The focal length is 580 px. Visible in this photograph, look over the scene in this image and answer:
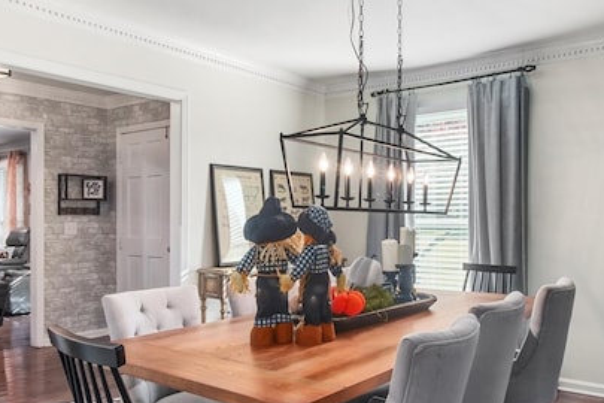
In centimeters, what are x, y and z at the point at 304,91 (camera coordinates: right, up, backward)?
(3, 102, -552)

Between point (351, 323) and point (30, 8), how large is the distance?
2.59 meters

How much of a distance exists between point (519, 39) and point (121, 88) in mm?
2770

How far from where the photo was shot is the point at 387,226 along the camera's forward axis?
503 centimetres

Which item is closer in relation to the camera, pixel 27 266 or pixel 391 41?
pixel 391 41

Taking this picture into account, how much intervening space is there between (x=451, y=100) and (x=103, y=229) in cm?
384

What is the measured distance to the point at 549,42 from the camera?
4169 millimetres

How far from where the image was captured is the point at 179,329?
7.80ft

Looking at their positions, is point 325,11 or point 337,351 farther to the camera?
point 325,11

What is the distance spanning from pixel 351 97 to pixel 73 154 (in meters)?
2.89

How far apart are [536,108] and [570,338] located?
67.2 inches

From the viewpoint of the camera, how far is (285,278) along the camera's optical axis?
2099 mm

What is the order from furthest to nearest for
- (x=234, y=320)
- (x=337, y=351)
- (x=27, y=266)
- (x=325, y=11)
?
(x=27, y=266) → (x=325, y=11) → (x=234, y=320) → (x=337, y=351)

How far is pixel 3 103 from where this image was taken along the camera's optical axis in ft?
18.4

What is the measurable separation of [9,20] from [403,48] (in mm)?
2599

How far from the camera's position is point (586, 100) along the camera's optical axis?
13.4ft

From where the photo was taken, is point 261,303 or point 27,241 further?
point 27,241

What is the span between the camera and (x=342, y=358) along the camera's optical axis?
1933 mm

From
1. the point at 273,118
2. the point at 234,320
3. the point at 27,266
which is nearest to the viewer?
the point at 234,320

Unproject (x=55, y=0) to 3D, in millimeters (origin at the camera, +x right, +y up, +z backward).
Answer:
(-1434, 1166, -3528)

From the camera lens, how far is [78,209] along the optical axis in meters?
6.06

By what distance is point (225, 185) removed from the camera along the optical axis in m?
4.68

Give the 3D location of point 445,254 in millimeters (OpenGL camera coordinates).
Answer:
(1207, -448, -4820)
